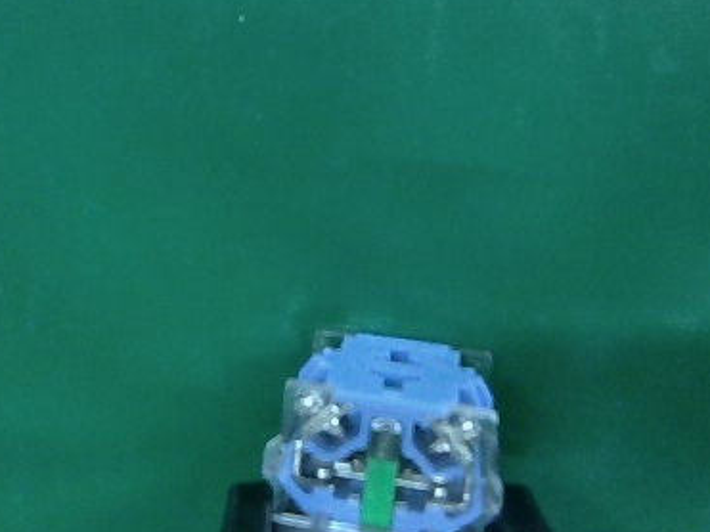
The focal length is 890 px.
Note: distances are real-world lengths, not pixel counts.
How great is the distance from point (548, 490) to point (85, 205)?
9.6cm

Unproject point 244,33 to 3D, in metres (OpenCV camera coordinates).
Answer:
(-0.017, -0.037, 0.138)

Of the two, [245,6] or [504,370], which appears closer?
[245,6]

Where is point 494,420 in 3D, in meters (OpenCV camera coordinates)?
(0.023, 0.025, 0.148)

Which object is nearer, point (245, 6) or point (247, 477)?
point (245, 6)

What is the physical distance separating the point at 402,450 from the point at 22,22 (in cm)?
9.1

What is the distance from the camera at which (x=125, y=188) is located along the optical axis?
0.143 metres

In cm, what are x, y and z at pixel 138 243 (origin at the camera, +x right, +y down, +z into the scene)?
(-3.6, -0.4, 14.6)

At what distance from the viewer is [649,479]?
6.49 inches

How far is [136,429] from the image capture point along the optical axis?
6.15 inches

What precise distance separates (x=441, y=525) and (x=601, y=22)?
0.276 feet

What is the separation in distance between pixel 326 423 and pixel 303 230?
1.27 inches

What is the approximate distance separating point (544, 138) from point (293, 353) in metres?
0.055

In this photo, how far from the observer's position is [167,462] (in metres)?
0.159

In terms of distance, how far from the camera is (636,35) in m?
0.141

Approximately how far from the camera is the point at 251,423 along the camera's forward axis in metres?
0.157

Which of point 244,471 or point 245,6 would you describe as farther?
point 244,471

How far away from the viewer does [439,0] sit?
13.8cm

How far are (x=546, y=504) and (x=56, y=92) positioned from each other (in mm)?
111

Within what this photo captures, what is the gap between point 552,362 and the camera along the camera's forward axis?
6.19 inches

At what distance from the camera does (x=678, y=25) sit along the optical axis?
0.463 feet
